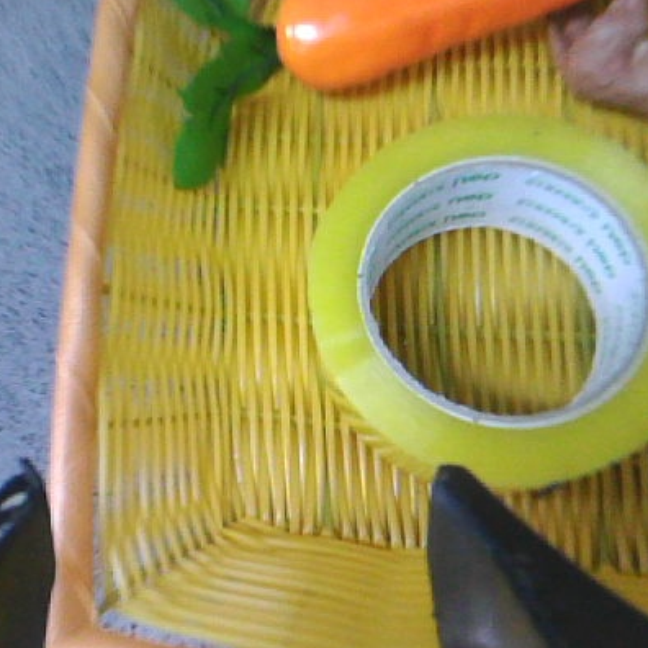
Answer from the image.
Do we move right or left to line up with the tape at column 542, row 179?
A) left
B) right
B

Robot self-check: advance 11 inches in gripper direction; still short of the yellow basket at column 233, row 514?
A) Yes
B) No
B

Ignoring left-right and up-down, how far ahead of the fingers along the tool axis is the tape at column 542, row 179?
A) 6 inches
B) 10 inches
A

